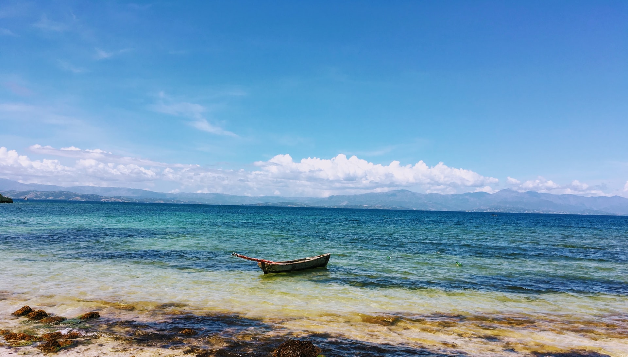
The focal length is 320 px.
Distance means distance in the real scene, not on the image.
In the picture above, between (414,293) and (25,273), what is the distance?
23.8 m

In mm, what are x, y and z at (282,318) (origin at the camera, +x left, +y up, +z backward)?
(1323, -5905, -13672)

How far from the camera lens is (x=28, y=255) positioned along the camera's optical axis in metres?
26.0

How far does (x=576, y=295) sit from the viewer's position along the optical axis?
19109 mm

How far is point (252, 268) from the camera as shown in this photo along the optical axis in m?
24.7

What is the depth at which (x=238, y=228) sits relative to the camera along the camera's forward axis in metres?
62.4

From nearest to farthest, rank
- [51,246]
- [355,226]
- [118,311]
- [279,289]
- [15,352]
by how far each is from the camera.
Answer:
[15,352] → [118,311] → [279,289] → [51,246] → [355,226]

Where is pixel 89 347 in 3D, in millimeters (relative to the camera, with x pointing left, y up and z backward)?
(6919, -5202, -9992)

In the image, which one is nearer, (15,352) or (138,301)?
(15,352)

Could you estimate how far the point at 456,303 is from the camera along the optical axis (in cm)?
1673

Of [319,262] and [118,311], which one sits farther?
[319,262]

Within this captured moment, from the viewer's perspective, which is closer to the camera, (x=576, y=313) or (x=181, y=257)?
(x=576, y=313)

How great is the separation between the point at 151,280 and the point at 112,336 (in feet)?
31.0

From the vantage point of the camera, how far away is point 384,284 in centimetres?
2041

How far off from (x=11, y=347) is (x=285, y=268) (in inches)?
610

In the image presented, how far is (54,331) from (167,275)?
33.6ft

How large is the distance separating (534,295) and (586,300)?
8.16 feet

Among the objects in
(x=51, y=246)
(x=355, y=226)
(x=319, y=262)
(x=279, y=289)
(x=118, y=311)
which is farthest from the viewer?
(x=355, y=226)

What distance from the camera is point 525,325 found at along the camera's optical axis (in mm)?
13680

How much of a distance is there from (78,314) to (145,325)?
3464 millimetres

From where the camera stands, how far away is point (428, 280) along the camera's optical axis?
22.0 m

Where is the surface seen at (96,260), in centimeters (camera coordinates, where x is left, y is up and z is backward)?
(1696, -640, -2527)

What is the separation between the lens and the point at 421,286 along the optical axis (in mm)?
20266
